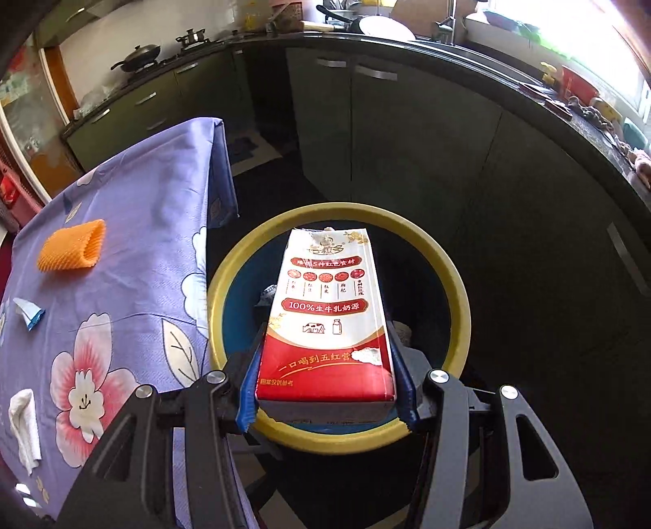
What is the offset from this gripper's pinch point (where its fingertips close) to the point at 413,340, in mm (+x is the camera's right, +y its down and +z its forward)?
(97, 41, 123)

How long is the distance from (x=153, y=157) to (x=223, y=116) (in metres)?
1.564

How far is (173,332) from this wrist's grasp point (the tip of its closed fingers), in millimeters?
113

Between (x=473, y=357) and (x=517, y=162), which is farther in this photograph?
(x=473, y=357)

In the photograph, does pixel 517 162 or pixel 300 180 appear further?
pixel 300 180

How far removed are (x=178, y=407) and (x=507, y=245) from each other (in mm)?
516

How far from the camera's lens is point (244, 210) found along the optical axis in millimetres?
1169

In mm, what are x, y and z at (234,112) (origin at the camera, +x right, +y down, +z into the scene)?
(-630, -1119, 1449)

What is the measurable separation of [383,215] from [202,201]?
0.617ft

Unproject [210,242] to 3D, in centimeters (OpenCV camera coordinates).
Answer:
(-52.4, -12.5, 108.5)

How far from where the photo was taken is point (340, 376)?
0.084 metres

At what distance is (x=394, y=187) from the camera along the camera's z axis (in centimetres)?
62.6

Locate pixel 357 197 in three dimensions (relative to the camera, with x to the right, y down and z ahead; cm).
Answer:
(11.8, -24.8, 84.0)

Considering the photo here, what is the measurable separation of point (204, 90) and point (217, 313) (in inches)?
67.84

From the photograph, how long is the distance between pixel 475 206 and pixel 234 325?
460 mm

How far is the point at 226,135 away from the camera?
5.135 ft

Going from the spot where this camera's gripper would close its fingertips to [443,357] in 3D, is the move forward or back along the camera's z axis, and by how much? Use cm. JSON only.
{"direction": "forward", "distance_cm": 5.3}

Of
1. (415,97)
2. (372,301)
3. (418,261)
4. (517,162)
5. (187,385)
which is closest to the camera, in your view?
(372,301)

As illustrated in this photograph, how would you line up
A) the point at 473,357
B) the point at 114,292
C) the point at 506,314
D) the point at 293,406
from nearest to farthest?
the point at 293,406 → the point at 114,292 → the point at 506,314 → the point at 473,357

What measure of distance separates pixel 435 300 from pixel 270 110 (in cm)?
129.9

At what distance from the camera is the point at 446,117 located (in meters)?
0.356

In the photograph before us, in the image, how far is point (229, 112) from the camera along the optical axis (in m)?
1.431

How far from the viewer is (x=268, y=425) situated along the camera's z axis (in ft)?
0.489

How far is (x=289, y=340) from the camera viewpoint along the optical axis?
0.096 m

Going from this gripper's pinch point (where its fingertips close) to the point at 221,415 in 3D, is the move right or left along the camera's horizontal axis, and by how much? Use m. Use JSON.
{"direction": "left", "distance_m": 0.032}

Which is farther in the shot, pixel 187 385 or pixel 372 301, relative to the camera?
pixel 187 385

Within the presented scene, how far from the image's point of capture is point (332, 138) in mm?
768
